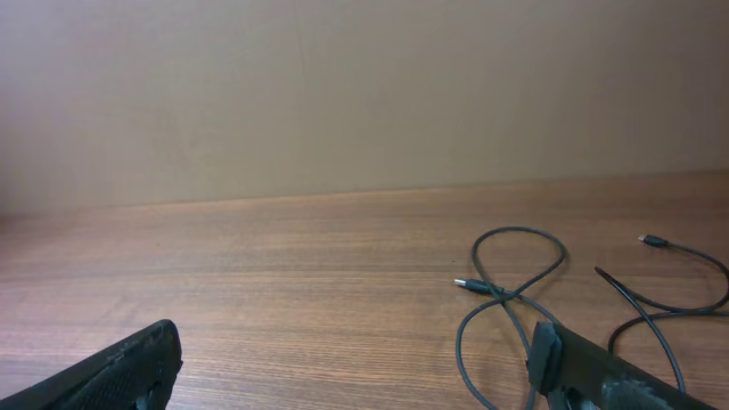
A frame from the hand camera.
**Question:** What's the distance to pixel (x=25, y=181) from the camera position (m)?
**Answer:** The depth is 0.788m.

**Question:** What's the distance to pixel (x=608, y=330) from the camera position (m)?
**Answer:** The depth is 0.308m.

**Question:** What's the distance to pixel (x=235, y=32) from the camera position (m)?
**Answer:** The depth is 0.566m.

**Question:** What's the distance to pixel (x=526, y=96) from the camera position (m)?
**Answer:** The depth is 0.538m.

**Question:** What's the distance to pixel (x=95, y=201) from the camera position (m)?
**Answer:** The depth is 0.778m.

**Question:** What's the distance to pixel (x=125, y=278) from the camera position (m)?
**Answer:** The depth is 0.505m.

